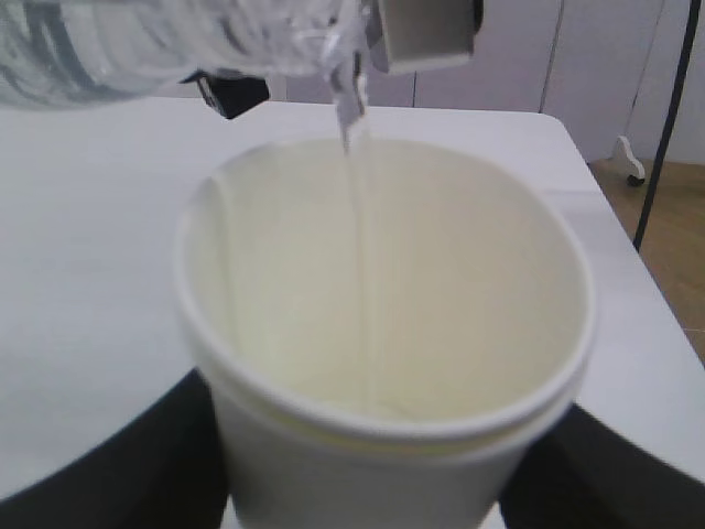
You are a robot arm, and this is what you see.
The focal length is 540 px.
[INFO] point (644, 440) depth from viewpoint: 0.23 m.
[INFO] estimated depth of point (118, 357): 0.27 m.
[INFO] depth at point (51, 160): 0.46 m.
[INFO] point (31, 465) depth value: 0.21 m.
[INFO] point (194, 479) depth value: 0.09 m.
